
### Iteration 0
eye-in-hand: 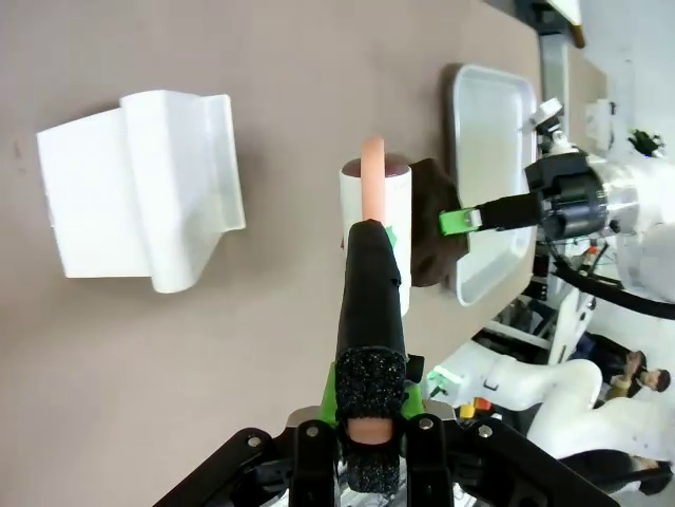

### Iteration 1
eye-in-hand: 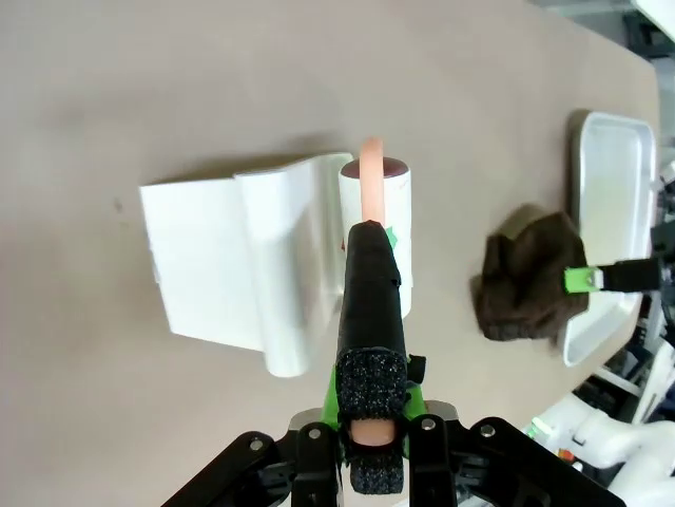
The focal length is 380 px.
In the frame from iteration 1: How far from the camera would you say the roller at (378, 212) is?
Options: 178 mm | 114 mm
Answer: 178 mm
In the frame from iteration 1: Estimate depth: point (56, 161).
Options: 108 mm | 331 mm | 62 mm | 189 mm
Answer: 189 mm
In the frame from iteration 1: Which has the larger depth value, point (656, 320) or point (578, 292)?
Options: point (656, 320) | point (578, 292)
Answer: point (656, 320)
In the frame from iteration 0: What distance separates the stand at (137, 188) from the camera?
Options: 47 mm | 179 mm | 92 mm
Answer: 179 mm
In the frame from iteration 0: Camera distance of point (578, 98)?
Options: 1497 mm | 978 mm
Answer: 1497 mm
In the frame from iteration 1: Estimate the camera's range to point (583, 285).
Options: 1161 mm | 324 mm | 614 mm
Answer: 324 mm
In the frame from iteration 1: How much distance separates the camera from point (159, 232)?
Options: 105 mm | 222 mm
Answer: 222 mm
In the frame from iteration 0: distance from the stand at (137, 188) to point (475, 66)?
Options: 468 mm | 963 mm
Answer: 468 mm
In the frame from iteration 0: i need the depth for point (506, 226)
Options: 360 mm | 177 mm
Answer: 360 mm
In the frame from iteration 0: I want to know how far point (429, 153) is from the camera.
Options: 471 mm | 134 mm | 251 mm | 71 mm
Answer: 471 mm
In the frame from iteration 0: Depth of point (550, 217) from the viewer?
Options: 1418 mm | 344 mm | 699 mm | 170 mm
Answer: 344 mm
